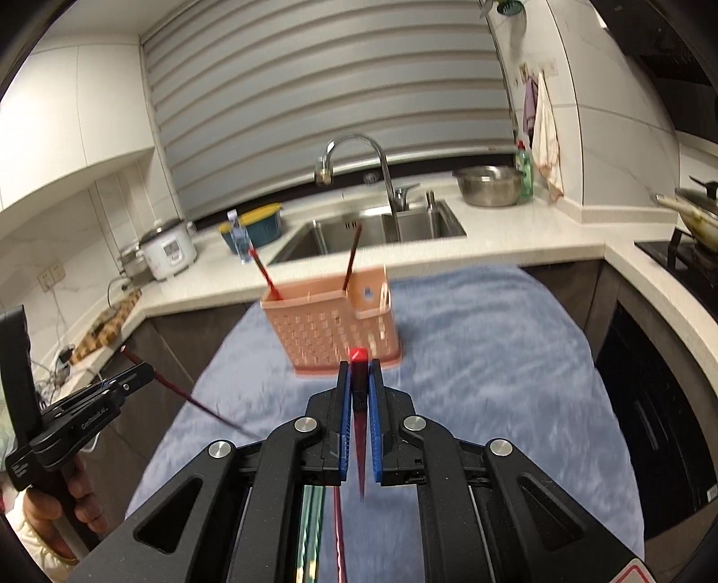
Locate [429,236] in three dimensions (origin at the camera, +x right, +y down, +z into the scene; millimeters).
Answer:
(261, -248, 1014)

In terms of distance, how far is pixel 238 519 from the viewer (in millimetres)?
50

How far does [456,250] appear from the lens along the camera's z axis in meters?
0.62

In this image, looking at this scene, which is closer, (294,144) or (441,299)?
(441,299)

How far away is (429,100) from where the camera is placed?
88.0 centimetres

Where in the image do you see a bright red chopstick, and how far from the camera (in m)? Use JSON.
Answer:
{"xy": [360, 358], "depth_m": 0.108}

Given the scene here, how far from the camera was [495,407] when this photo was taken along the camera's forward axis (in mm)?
305

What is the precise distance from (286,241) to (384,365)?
0.72 meters

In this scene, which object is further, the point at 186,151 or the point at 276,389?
the point at 186,151

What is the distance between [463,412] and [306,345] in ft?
0.81

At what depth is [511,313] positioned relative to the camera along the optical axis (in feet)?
1.47

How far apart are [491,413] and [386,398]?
0.28m

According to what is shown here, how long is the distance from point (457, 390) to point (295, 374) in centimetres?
26.7

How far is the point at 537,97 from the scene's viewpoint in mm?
577

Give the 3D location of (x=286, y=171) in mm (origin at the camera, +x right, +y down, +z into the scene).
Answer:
(-328, -579, 1114)

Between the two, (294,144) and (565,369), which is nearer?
(565,369)

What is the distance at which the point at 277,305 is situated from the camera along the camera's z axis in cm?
38.0

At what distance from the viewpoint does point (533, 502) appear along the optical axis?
4.4cm
